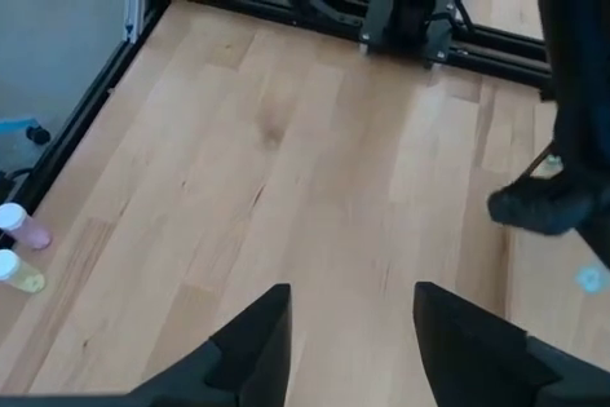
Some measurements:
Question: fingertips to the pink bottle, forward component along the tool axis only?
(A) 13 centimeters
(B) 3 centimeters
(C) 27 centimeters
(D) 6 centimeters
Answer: C

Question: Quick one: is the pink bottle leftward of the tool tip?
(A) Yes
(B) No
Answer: A

